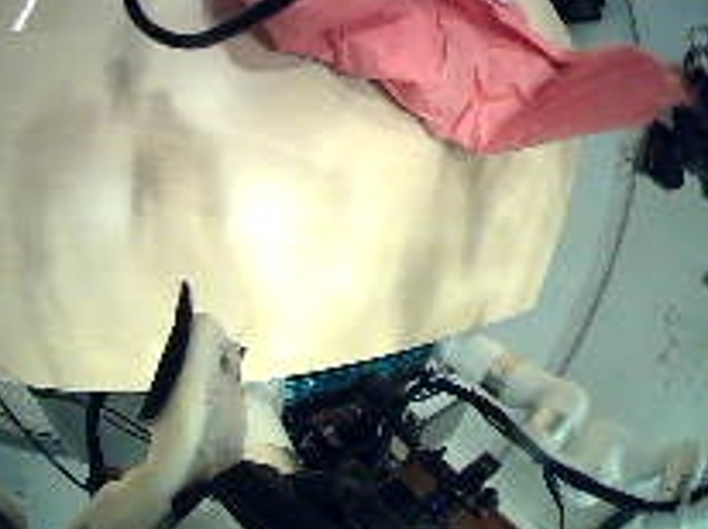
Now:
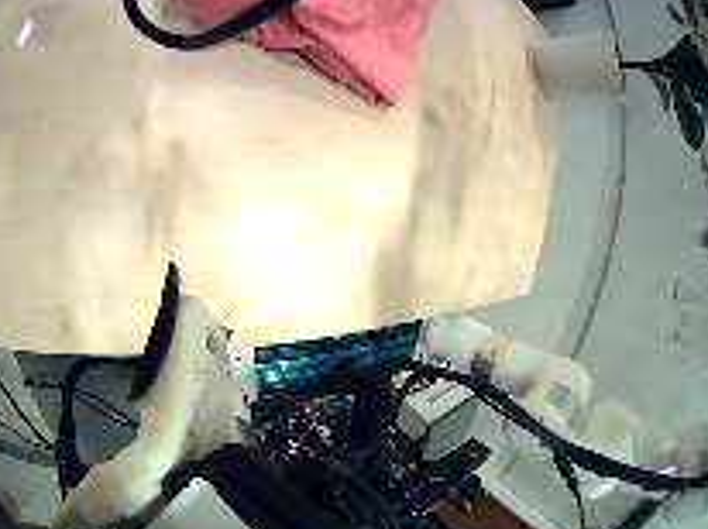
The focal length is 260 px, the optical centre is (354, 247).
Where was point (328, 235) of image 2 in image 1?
[364, 269]
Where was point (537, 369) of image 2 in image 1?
[542, 390]
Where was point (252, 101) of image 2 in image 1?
[300, 128]
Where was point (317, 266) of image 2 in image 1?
[350, 298]
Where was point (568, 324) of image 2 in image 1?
[561, 338]
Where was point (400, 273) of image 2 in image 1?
[416, 297]
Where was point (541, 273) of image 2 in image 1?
[543, 292]
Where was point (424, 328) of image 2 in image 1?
[436, 345]
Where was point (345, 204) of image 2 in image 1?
[383, 239]
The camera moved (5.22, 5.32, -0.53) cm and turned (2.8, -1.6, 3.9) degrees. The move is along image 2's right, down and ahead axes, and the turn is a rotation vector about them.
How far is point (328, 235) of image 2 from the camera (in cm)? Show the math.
Match in image 1: (364, 269)
Lens distortion: small
Corrected for the turn = (364, 269) rotated by (-2.8, 1.6, -3.9) degrees = (373, 281)
Shift in y = 281 - 235 = 46 px
Pixels from centre = 281 - 247 = 34 px
Depth = (focal length · move down - pixels from centre · move ahead) / shift = (260 · 5.32 - 34 · (-0.53)) / 46 = (1383.2 - (-18.02)) / 46 = 1401.22 / 46 = 30.5 cm
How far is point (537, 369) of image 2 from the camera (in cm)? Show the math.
Match in image 1: (542, 390)
Lens distortion: too large to triangulate
Estimated depth ≈ 32.7 cm
